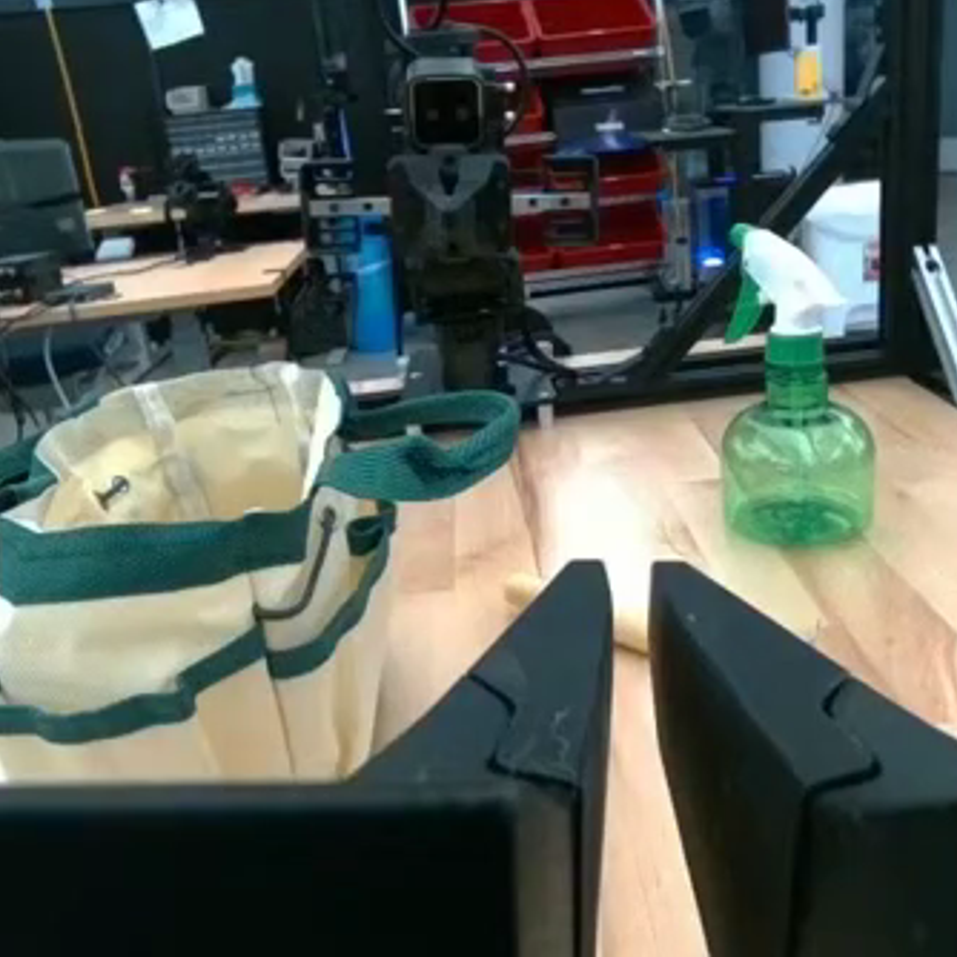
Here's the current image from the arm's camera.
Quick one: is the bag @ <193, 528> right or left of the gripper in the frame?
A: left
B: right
A: left
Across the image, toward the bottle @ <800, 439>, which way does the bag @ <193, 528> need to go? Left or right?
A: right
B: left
A: right
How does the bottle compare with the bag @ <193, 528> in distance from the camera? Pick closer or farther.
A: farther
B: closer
A: farther
